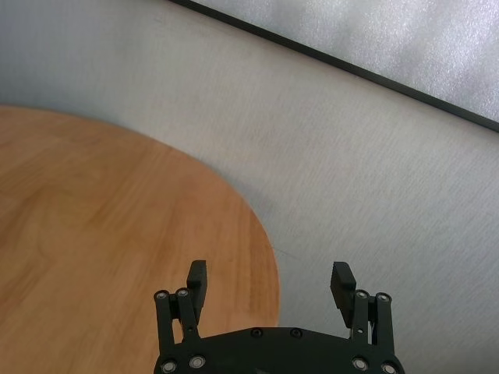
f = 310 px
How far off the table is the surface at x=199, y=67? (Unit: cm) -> Roughly 15.8 cm.
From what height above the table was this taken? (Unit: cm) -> Roughly 25.3 cm.
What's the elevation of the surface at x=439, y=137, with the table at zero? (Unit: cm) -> Roughly 19.7 cm.
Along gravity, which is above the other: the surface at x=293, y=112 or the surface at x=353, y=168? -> The surface at x=293, y=112.
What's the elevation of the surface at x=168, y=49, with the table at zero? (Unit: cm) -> Roughly 16.6 cm.
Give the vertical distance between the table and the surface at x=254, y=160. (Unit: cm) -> Roughly 4.0 cm.
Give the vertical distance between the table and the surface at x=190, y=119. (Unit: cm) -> Roughly 6.4 cm.
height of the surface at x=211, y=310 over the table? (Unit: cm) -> Roughly 0.0 cm.
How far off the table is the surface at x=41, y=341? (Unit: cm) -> Roughly 0.0 cm.
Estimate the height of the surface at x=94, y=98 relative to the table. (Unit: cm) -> Roughly 2.9 cm.
